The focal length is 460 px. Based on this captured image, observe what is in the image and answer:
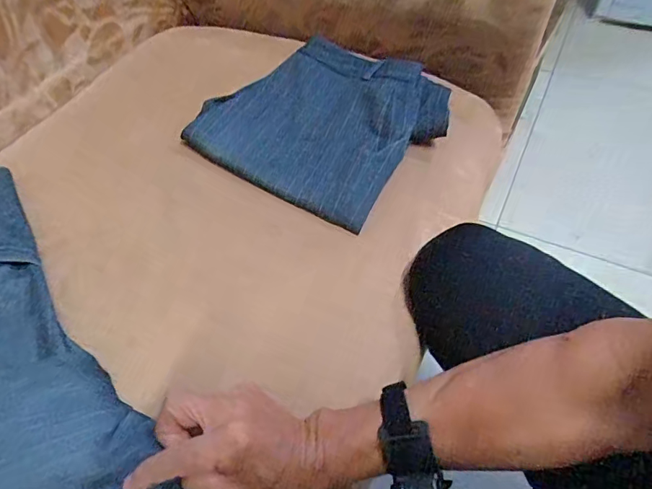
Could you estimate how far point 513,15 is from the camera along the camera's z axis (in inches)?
24.97

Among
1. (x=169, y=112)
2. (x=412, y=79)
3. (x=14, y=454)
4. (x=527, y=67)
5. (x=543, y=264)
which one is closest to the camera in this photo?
(x=14, y=454)

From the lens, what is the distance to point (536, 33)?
66.5 centimetres

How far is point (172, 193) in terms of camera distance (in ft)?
1.803

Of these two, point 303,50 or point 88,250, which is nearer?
point 88,250

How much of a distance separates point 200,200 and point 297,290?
0.540 ft

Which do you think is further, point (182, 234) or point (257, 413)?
point (182, 234)

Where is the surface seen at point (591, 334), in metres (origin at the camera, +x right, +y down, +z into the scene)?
(0.172, 0.059, 0.312)

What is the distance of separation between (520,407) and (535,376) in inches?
0.92

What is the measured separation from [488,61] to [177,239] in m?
0.536

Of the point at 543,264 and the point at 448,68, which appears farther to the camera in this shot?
the point at 448,68

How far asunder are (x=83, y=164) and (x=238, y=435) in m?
0.457

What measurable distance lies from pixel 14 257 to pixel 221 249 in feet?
0.692

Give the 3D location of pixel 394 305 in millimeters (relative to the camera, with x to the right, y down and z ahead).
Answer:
(72, 65, 493)

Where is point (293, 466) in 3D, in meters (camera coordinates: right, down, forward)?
(-0.024, 0.161, 0.332)

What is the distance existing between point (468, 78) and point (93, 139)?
22.78 inches

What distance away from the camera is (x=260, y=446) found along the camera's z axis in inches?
12.64

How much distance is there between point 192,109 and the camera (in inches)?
25.39

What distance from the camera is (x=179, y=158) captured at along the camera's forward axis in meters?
0.586

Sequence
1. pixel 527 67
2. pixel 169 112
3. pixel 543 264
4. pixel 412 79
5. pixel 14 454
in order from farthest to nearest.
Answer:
pixel 527 67
pixel 169 112
pixel 412 79
pixel 543 264
pixel 14 454

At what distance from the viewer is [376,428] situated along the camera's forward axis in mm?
345

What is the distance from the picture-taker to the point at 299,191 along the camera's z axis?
53.6 centimetres

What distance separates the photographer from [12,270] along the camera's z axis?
44.3 centimetres
